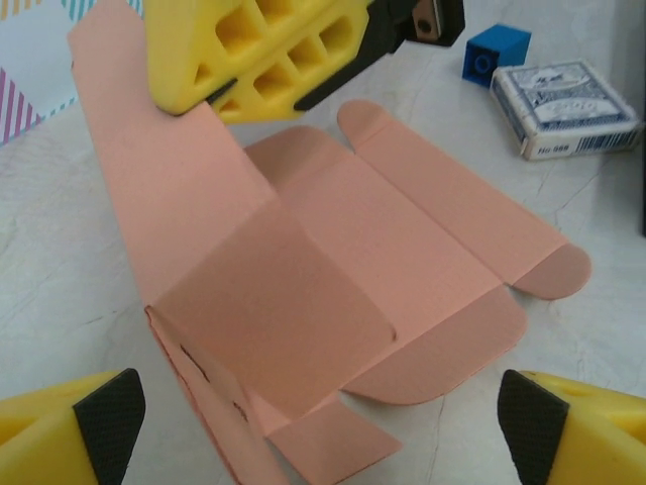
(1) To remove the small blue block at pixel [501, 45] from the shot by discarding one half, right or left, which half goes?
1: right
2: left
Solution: 1: right
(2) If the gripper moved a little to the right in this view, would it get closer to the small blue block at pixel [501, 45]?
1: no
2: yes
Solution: 2: yes
